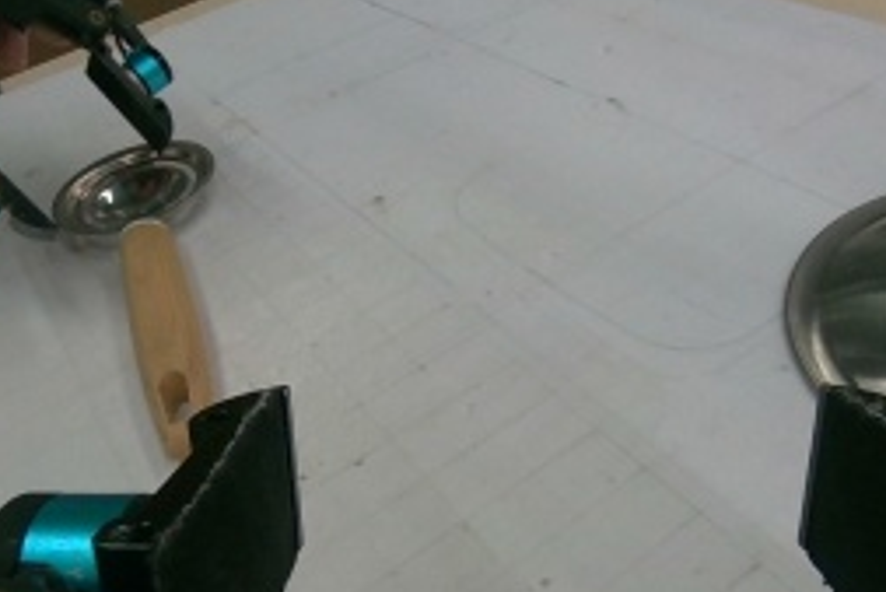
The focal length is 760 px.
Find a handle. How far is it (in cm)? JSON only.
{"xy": [159, 296], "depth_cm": 26.9}
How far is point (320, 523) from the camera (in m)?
0.21
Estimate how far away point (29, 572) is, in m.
0.07
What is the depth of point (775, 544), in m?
0.18
